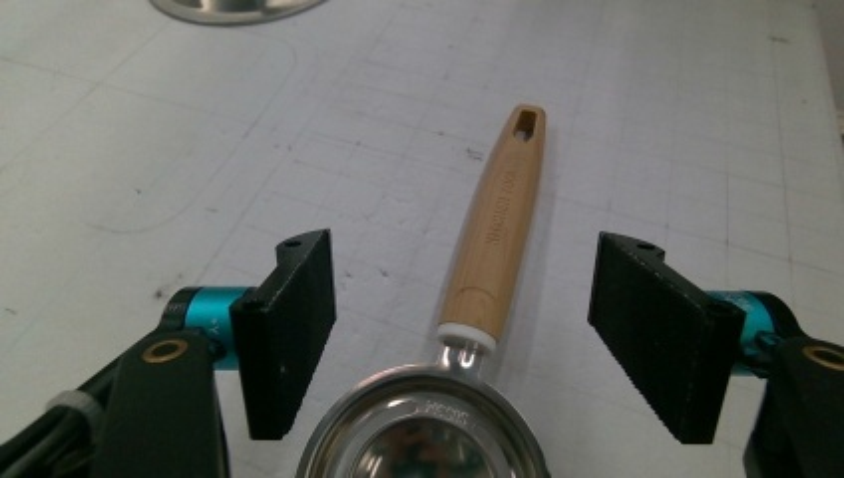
Test: the wooden handle width greater than 1 cm?
yes
